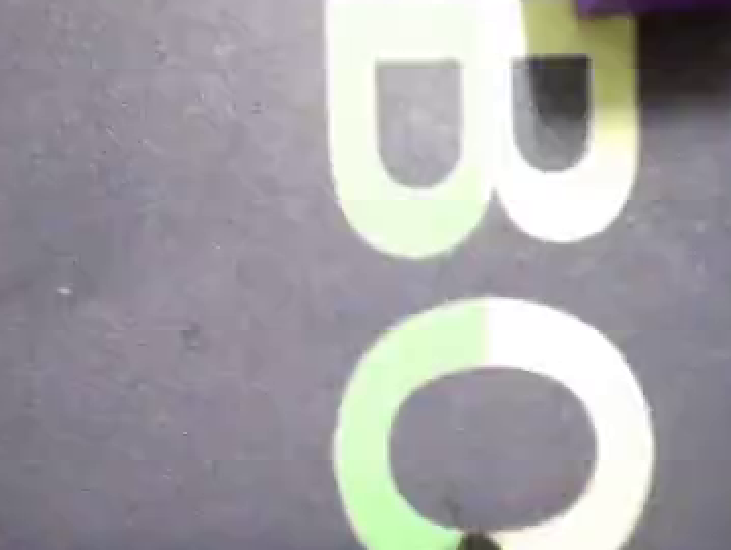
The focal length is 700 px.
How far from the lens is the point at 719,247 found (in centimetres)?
8.1

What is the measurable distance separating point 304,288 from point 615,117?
0.132 feet

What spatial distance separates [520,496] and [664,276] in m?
0.03

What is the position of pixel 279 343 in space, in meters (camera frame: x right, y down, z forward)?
(-0.010, 0.008, 0.081)

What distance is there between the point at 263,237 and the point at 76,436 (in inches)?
1.23

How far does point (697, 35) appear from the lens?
0.08 m

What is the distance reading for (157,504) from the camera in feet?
0.27

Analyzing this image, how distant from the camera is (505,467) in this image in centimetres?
8.3

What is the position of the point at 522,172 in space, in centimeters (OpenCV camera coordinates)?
(1.8, -1.2, 8.1)

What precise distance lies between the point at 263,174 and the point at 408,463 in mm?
37

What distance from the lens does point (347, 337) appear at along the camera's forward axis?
0.266ft

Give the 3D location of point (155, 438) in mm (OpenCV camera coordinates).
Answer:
(-24, 19, 81)

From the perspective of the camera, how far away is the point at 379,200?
0.08 metres

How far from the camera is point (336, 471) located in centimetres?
8.2

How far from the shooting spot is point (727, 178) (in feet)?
0.27

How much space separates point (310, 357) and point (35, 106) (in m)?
0.04

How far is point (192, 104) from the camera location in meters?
0.08
